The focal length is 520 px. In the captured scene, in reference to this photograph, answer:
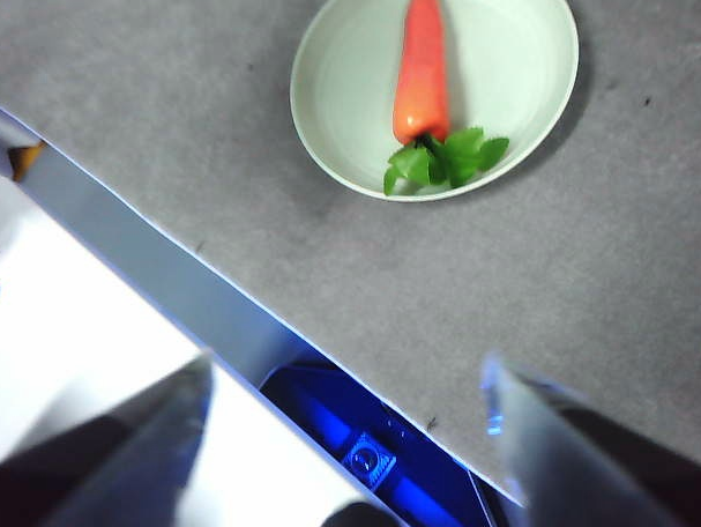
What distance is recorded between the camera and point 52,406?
1.336ft

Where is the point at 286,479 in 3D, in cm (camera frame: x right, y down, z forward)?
(-4.1, 14.1, 34.0)

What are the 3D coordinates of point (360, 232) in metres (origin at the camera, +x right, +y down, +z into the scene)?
(0.007, -0.022, 0.372)

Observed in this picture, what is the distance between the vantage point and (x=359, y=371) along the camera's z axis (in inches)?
13.55

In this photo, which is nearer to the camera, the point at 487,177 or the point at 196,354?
the point at 487,177

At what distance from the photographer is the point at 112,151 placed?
45.7 cm

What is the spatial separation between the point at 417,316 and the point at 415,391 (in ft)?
0.159

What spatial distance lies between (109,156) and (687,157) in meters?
0.440

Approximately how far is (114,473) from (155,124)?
16.55 inches

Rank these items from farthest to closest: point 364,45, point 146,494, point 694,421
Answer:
point 364,45, point 694,421, point 146,494

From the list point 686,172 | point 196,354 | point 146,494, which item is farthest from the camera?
point 196,354

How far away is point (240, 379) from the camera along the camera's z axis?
0.381 metres

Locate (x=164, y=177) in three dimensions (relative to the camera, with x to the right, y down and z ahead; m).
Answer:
(-0.154, -0.071, 0.434)

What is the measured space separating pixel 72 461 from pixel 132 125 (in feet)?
1.429

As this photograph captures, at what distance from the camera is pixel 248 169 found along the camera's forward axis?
16.28 inches

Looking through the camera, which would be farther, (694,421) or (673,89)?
(673,89)

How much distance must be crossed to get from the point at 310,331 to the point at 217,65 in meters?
0.251

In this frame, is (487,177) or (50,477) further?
(487,177)

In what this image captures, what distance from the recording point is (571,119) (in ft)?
1.152

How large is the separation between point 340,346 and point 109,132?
292 millimetres

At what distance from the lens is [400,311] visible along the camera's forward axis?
348 millimetres

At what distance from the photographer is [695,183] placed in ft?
1.039

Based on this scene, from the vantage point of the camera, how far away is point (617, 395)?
0.298 m
